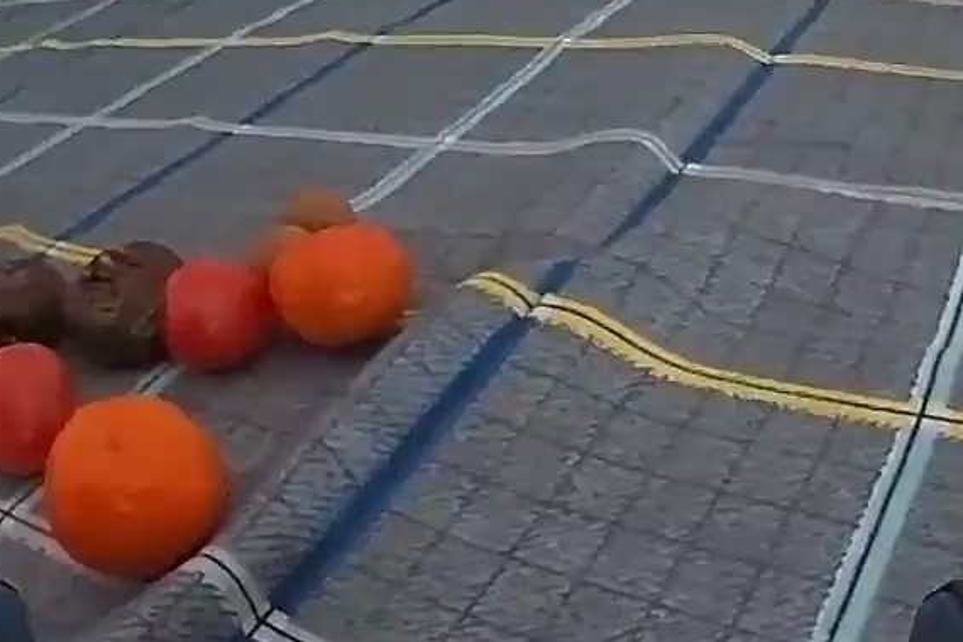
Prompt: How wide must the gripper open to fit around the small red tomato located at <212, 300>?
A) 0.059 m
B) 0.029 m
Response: B

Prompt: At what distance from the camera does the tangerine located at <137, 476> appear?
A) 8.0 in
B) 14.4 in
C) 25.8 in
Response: A

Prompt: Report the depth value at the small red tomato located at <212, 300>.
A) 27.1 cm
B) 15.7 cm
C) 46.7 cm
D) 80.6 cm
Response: A

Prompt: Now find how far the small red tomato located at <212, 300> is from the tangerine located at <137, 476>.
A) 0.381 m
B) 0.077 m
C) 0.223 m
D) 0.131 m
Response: B

